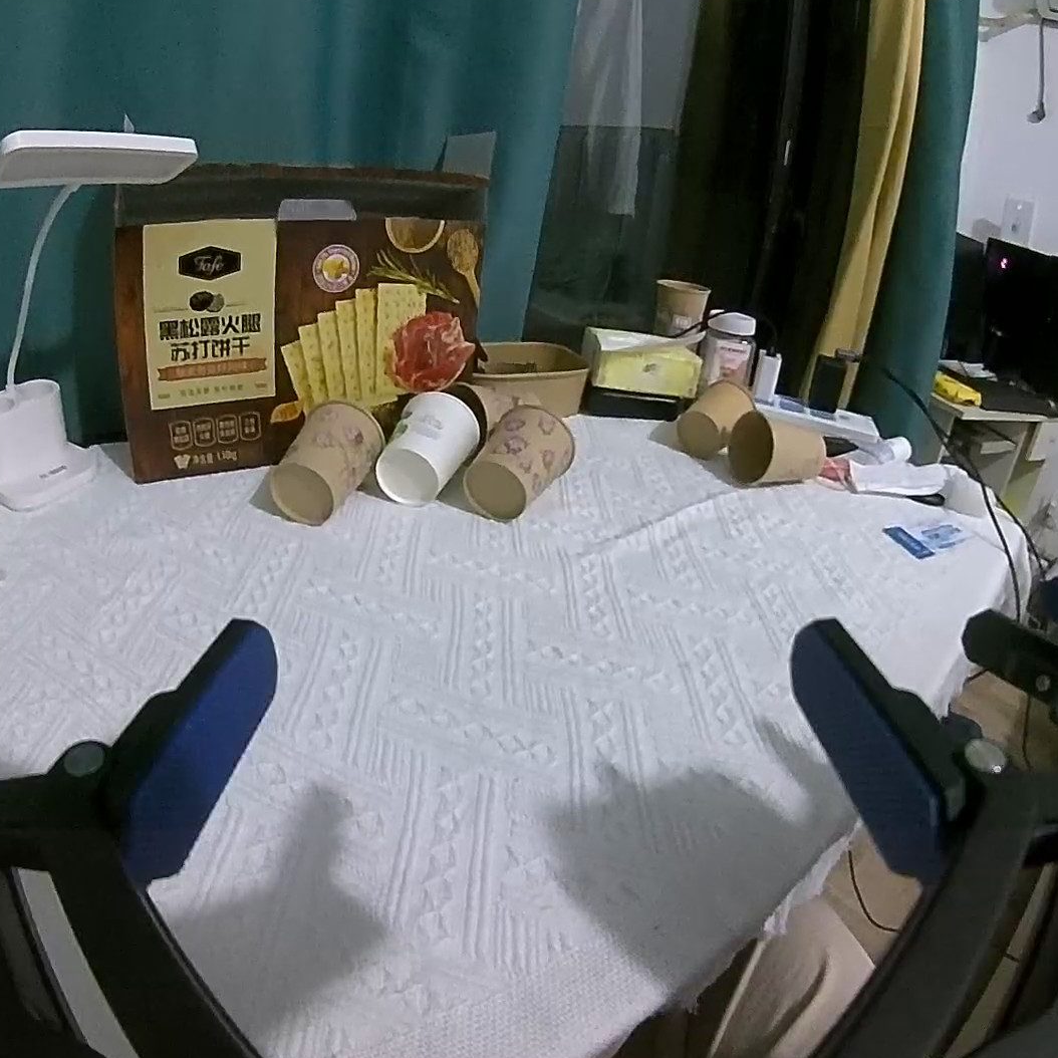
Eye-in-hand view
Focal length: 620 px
<question>Is the white cup @ (428, 448) small enough across to fit a 0.09 m opening?</question>
<answer>Yep</answer>
<question>Distance between the white lamp @ (23, 439) and the white cup @ (428, 448) please
Answer in a sentence.</question>
<answer>distance from the white lamp to the white cup @ (428, 448) is roughly 0.353 m</answer>
<question>distance from the cracker box @ (296, 324) to the patterned brown cup @ (324, 460)? Answer in a sentence.</question>
<answer>distance from the cracker box to the patterned brown cup @ (324, 460) is roughly 0.131 m</answer>
<question>Find the depth of the white cloth. Answer in a sentence.</question>
<answer>Along the camera's viewing axis, the white cloth is 0.379 m out.</answer>
<question>how far away is the white cup @ (428, 448) from the camera in this shot
Answer in a sentence.</question>
<answer>In this image, the depth of the white cup @ (428, 448) is roughly 0.471 m.</answer>
